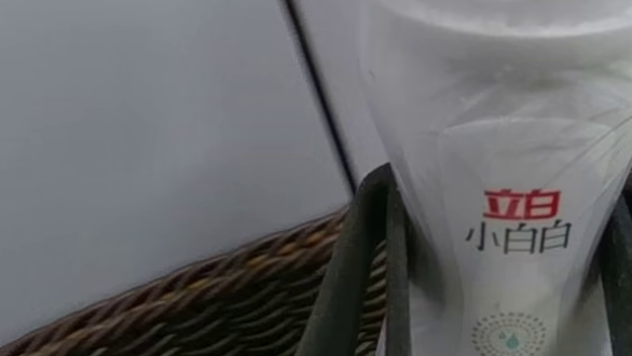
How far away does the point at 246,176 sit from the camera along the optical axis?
0.756 feet

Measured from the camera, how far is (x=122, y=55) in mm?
197

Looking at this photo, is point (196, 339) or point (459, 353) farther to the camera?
point (196, 339)

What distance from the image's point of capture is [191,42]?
19.9 centimetres

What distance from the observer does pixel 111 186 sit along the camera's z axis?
0.726 ft

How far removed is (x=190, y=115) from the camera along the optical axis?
0.213m

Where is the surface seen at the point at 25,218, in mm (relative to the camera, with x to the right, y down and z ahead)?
(-84, 12, 221)

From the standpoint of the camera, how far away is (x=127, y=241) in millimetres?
235

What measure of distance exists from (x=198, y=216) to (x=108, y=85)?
5.4 cm

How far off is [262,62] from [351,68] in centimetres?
2.7

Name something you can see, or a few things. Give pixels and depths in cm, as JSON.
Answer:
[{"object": "slim white bottle", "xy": [510, 270], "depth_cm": 10.1}]

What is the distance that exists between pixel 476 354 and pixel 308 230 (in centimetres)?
13.3

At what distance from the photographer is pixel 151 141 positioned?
215mm

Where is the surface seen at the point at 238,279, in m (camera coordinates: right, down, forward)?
(-0.024, 0.034, 0.235)

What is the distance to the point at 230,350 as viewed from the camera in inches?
9.78

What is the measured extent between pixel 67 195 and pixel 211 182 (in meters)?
0.041
